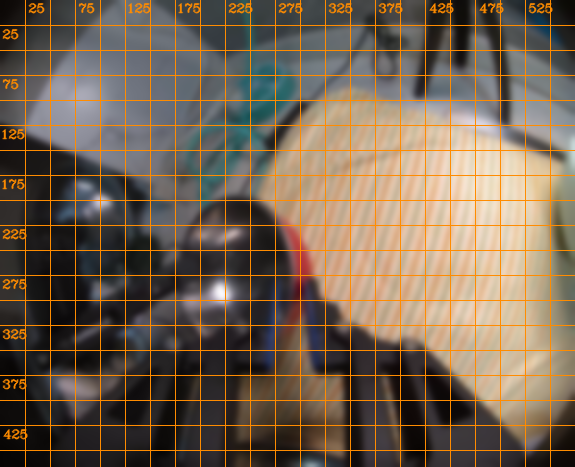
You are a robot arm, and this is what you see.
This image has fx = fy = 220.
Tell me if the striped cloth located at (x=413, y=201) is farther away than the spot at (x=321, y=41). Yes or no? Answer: no
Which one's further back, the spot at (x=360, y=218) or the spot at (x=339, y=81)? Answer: the spot at (x=339, y=81)
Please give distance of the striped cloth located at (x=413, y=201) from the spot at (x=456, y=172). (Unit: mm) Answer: about 45 millimetres
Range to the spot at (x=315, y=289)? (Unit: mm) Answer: about 107 millimetres
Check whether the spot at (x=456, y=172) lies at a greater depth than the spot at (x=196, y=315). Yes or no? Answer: no
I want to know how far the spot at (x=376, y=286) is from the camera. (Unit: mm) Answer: about 141 millimetres
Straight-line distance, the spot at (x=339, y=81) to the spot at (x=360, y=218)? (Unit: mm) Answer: about 202 millimetres
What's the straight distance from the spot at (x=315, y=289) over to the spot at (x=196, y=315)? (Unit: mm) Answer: about 107 millimetres
